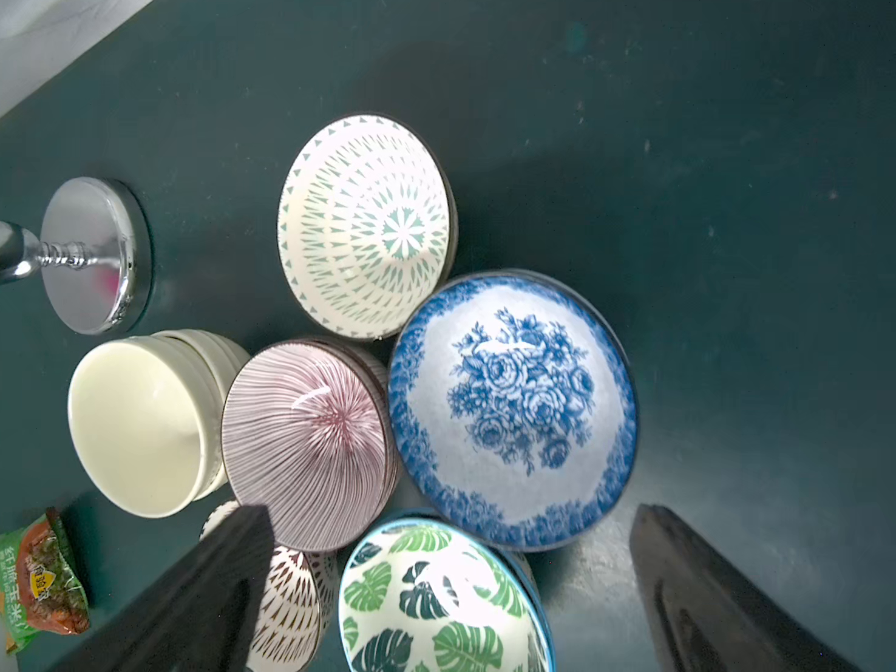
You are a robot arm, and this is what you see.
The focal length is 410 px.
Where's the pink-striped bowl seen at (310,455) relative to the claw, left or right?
left
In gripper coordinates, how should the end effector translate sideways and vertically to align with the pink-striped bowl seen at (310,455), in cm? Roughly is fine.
left by 9 / down by 12
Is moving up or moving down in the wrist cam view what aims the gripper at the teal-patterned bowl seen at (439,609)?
down
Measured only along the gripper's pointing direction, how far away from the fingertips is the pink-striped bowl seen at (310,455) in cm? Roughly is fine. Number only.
14
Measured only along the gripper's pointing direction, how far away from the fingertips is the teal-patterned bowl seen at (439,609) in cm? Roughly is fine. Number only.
9
